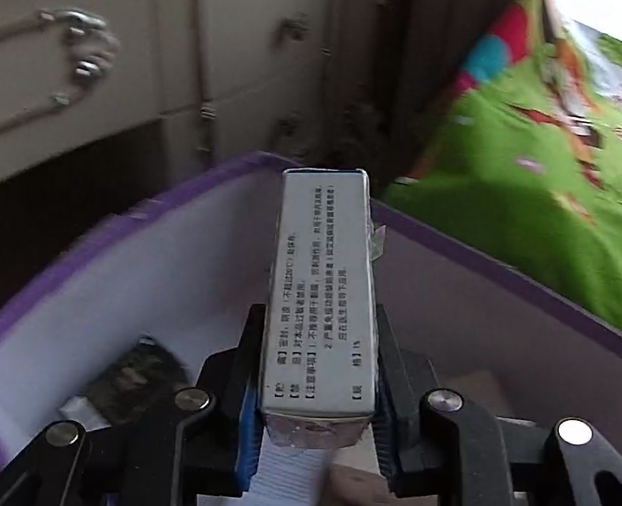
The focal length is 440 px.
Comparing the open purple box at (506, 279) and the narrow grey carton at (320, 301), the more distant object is the open purple box.
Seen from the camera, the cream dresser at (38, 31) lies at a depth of 22.1 centimeters.
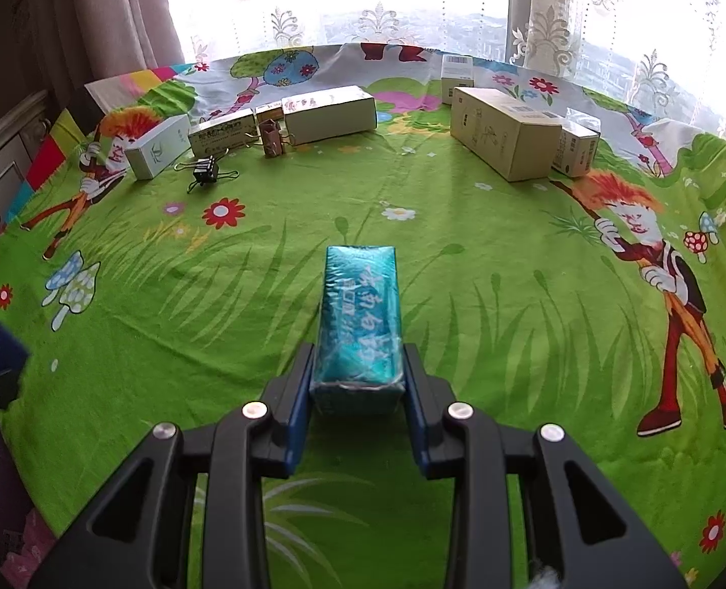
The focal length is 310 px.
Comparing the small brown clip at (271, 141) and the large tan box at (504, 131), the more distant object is the small brown clip.
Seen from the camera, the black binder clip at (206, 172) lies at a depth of 22.1 centimeters.
